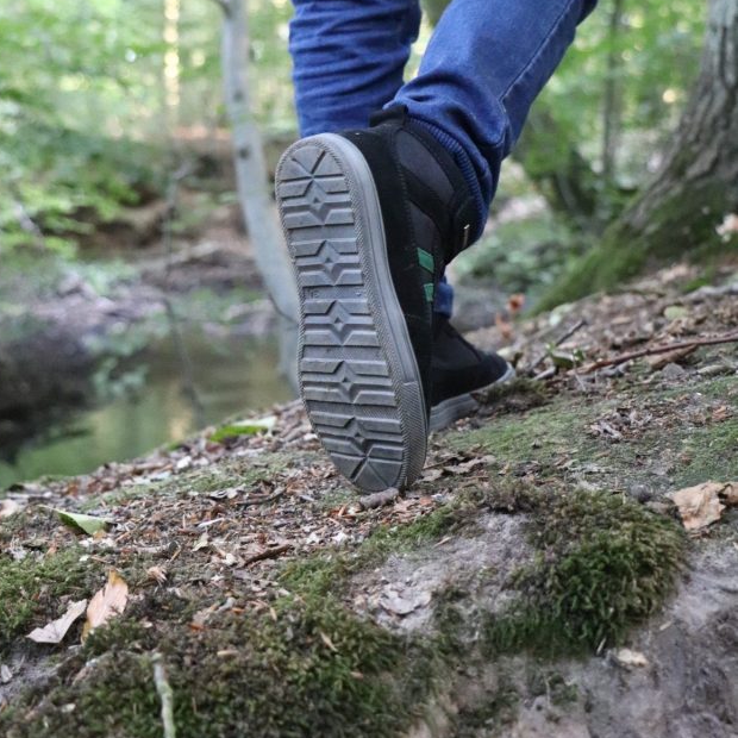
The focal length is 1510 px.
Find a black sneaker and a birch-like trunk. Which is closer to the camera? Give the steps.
Black sneaker: pixel (370, 287), depth ≈ 100.5 cm
Birch-like trunk: pixel (243, 95), depth ≈ 311.4 cm
Depths: 100.5 < 311.4
Closer to the camera: black sneaker
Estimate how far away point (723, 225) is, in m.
1.739
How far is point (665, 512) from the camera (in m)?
0.938
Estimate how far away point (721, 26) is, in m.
1.797
